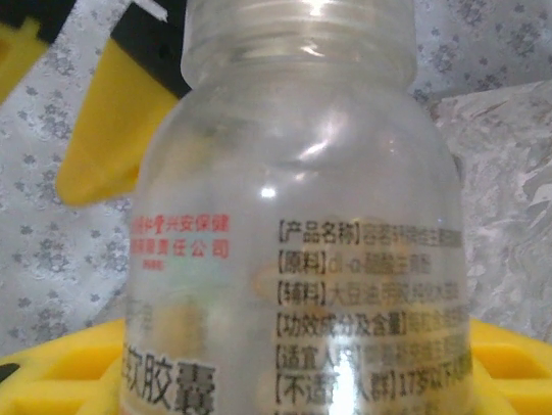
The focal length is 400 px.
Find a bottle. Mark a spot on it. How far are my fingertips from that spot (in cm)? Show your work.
Where the fingertips would meet: at (296, 327), depth ≈ 9.3 cm
Bottle: at (298, 290), depth ≈ 4.5 cm
Forward = object depth - fingertip depth = 4.5 - 9.3 = -4.8 cm
Right of the fingertips ≈ 0.0 cm
Down from the fingertips ≈ -2.2 cm
Straight-line distance = √(forward² + right² + down²) = √((-4.8)² + 0.0² + (-2.2)²) = 5.3 cm
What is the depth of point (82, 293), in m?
0.533
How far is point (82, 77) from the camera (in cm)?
56.0
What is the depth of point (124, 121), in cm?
14.0
